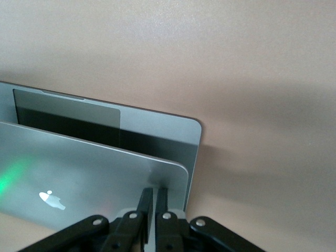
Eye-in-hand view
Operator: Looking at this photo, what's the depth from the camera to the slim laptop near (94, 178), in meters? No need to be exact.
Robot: About 0.18 m
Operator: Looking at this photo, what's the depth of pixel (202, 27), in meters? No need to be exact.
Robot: About 0.17 m
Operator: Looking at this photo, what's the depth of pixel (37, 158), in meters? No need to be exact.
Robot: About 0.19 m
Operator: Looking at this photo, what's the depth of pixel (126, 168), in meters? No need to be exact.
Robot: About 0.17 m
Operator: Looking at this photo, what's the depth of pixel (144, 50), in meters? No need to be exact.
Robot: About 0.19 m
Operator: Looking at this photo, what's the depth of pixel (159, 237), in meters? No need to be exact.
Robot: About 0.09 m
